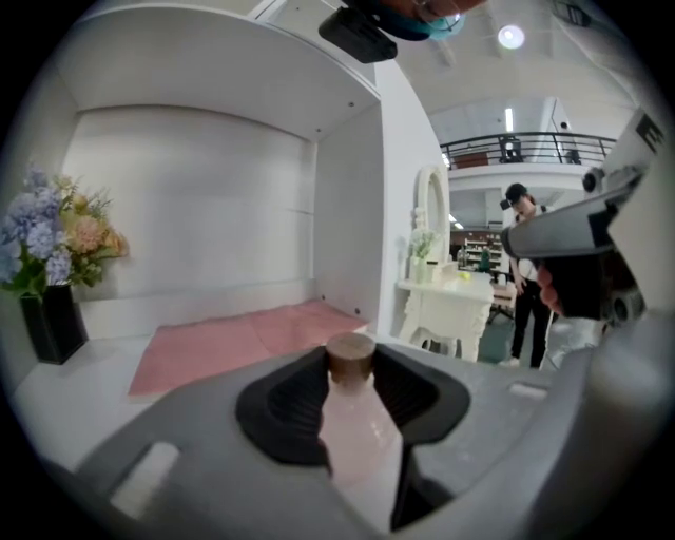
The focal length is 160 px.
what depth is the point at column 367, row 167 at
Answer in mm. 379
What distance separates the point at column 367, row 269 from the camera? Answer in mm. 415
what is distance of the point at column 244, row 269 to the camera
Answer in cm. 38
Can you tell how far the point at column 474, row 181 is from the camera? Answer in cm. 233
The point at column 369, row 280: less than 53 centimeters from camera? yes
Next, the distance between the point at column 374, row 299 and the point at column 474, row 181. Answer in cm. 359
